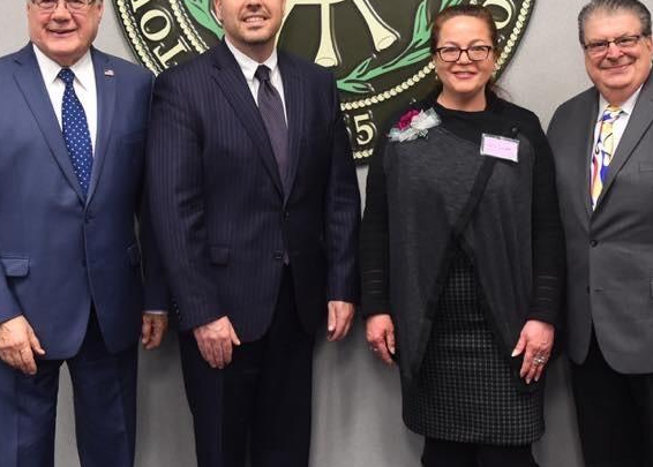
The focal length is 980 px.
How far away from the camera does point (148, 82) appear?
2494mm

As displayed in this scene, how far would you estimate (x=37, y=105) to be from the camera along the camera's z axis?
91.4 inches

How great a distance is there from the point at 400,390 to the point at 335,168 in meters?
0.74

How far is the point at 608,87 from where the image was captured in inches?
94.3

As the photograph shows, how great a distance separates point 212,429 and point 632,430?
1113 mm

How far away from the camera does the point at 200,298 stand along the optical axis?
7.85ft

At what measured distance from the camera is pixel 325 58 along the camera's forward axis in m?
2.78

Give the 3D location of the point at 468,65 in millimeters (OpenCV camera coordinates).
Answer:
(342, -404, 2370)

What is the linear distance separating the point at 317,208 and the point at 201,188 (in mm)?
316

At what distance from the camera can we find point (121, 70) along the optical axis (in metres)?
2.45

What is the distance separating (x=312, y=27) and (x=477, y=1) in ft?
1.53

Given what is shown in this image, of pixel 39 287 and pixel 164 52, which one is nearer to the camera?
pixel 39 287

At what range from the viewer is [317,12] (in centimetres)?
277

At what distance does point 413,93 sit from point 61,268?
1.10 meters

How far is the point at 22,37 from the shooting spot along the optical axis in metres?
2.75

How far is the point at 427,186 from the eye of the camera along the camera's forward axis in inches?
94.6

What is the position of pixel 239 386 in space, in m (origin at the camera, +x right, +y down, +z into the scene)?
(-0.23, 0.40, 2.54)

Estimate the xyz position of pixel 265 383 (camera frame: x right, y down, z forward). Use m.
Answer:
(-0.16, 0.40, 2.60)

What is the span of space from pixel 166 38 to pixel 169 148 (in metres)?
0.51
